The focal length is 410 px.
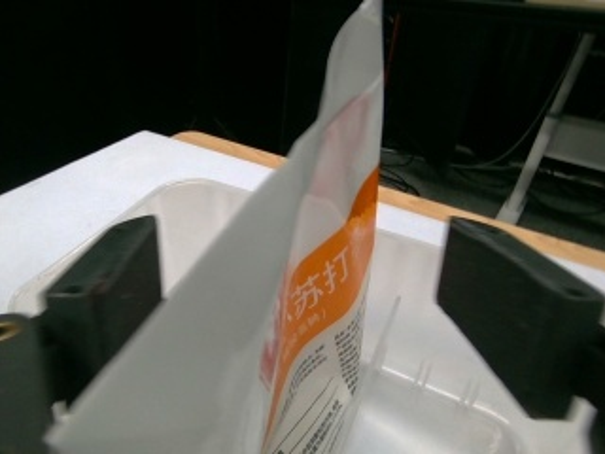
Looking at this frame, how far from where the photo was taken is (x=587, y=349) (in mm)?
73

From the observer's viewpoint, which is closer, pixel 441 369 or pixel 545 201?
pixel 441 369

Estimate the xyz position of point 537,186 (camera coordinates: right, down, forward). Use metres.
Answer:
(1.002, -0.175, 1.855)

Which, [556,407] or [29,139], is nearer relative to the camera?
[556,407]

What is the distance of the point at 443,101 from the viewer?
60.64 inches

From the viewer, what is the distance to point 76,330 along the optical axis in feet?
0.206

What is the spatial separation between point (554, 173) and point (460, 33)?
2.691 ft

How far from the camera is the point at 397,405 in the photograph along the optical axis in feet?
0.767

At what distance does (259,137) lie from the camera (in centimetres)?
152.3

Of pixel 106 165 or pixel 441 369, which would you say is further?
pixel 106 165

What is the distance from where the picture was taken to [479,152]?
1911 mm

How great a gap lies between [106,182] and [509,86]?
1.751 meters

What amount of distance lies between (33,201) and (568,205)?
1897 mm

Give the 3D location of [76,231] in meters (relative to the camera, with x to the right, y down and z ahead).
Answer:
(-0.200, 0.004, 0.346)

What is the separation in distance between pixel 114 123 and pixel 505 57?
1.491 metres

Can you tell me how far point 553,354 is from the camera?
73 millimetres

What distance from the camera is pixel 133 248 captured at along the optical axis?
0.255 feet

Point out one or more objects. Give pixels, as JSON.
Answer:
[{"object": "packet", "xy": [309, 284]}]
